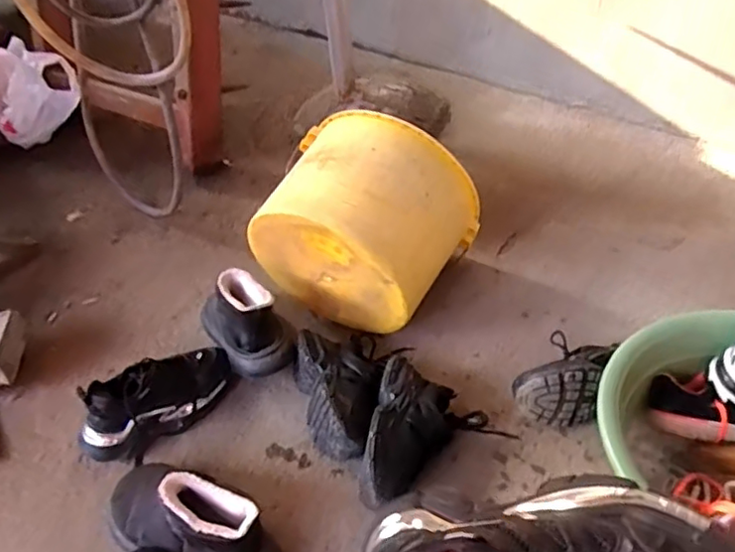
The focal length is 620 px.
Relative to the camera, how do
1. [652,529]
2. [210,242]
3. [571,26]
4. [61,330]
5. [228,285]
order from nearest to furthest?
[652,529], [228,285], [61,330], [210,242], [571,26]

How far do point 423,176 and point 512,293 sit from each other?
0.302 metres

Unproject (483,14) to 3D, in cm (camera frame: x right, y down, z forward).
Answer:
(31.2, -70.0, 165.5)

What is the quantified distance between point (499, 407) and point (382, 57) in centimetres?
123.4

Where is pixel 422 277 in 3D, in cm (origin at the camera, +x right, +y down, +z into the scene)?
(9.6, 0.3, 108.6)

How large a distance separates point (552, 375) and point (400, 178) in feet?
1.368

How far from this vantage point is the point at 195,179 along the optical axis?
157.2 centimetres

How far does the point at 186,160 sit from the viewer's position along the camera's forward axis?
4.822ft

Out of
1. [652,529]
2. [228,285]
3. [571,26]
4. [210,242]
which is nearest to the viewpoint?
[652,529]

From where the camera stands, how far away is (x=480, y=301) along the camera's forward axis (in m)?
1.207

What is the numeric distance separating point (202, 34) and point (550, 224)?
878 mm

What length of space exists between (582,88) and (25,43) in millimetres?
1440

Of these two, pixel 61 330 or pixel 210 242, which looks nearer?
pixel 61 330

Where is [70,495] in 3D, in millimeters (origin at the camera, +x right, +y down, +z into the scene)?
(-448, 333, 964)

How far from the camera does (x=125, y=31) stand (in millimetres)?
1405

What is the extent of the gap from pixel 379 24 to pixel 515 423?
4.240ft

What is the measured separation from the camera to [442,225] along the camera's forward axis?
1104mm

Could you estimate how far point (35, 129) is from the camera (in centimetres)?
170.1

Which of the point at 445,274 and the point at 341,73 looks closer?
the point at 445,274

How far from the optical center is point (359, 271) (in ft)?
3.374

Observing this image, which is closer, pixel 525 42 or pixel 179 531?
pixel 179 531

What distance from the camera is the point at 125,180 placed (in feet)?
4.755

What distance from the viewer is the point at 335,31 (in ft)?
4.937
